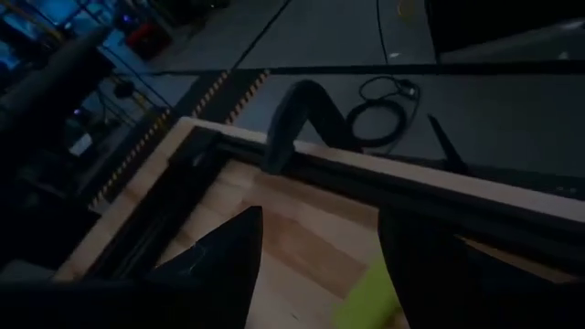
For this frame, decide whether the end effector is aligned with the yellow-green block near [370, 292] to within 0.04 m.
No
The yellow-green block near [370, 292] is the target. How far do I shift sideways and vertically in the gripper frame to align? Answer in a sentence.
Move 0.033 m to the right and 0.075 m down.
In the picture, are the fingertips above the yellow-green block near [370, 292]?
Yes.
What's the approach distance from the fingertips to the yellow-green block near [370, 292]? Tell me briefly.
Roughly 0.040 m ahead of the tips.
